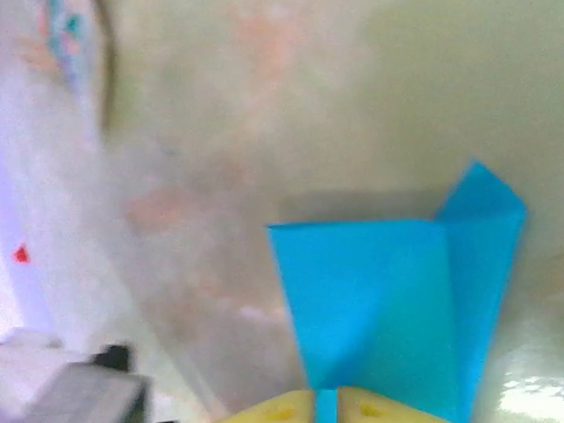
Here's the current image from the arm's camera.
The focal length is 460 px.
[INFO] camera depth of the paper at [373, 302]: 4.4 in
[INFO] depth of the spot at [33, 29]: 13.3 in
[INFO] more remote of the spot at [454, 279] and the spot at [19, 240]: The spot at [19, 240]
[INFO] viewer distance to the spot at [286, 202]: 5.9 in
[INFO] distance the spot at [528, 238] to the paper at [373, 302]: 1.6 in
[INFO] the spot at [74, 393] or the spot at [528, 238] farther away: The spot at [74, 393]
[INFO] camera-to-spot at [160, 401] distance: 12.2 in
